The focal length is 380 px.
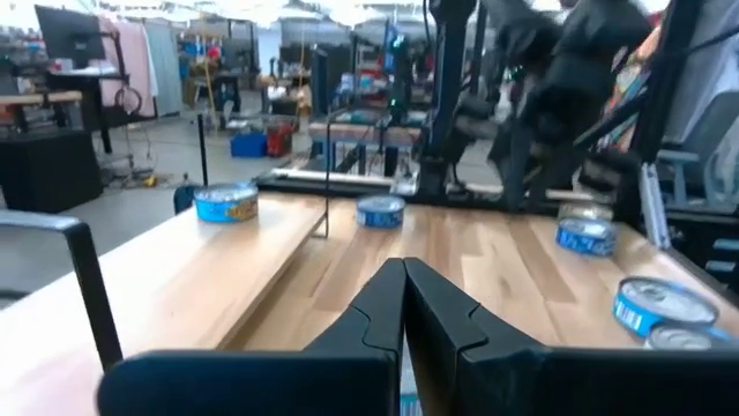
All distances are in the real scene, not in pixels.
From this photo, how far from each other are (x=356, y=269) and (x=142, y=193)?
3.626m

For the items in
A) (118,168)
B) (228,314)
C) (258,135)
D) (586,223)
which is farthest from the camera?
(258,135)

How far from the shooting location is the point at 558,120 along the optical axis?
1.178ft

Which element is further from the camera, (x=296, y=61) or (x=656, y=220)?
(x=296, y=61)

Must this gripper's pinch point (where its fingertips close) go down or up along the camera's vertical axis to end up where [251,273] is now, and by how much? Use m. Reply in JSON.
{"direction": "down", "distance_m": 0.045}

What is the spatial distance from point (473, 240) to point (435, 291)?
0.535m

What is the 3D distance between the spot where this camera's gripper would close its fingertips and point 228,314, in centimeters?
26.2

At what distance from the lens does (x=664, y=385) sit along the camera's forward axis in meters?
0.036

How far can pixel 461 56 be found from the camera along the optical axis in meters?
0.636

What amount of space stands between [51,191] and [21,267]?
39.49 inches

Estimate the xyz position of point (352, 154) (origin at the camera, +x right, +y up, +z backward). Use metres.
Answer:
(-0.127, 0.385, -2.523)

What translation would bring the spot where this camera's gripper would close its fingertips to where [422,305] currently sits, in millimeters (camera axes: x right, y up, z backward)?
(1, -1, 30)

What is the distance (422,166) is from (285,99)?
3.579 metres

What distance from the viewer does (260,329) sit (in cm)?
37.2

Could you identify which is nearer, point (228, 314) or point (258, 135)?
point (228, 314)

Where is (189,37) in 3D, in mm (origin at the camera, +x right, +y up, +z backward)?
(-1960, 1876, -4003)

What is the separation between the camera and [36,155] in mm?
2797

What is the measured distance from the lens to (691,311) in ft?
1.210

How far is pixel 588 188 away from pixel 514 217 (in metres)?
0.294

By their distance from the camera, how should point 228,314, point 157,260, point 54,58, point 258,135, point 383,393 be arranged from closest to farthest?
1. point 383,393
2. point 228,314
3. point 157,260
4. point 54,58
5. point 258,135

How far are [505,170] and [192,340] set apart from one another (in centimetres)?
32.0

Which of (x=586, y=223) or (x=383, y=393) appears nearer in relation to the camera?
(x=383, y=393)

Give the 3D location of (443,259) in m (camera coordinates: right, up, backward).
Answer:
(0.102, -0.067, -0.530)

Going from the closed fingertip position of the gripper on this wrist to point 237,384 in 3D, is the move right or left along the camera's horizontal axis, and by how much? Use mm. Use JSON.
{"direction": "left", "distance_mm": 23}

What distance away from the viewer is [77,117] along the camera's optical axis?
3.485m

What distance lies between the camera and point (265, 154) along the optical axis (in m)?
4.479

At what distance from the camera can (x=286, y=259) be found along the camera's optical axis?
422mm
